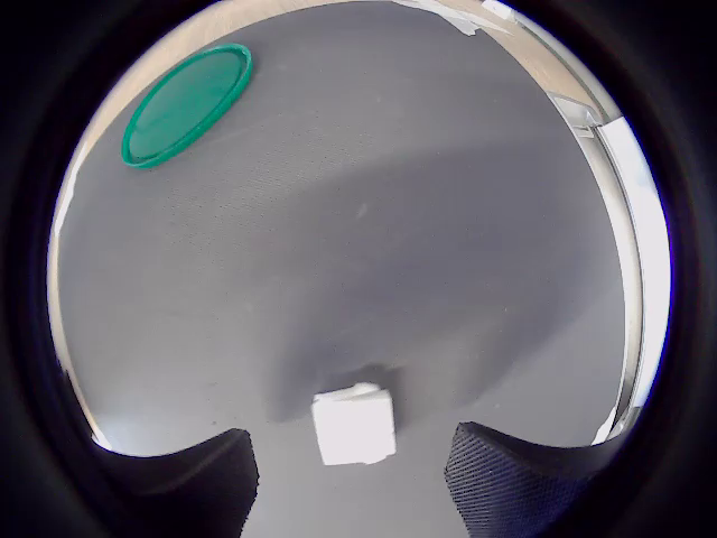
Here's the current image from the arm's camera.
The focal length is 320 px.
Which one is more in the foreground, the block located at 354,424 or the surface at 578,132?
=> the block located at 354,424
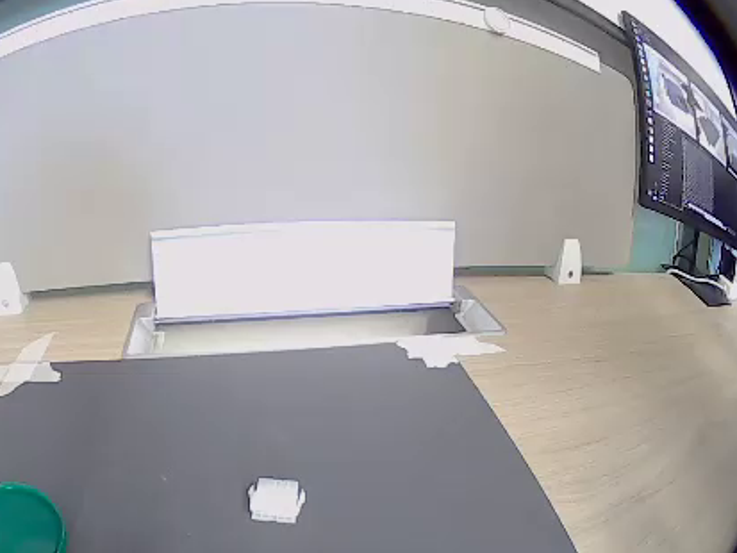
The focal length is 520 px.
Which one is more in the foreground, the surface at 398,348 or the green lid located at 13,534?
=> the green lid located at 13,534
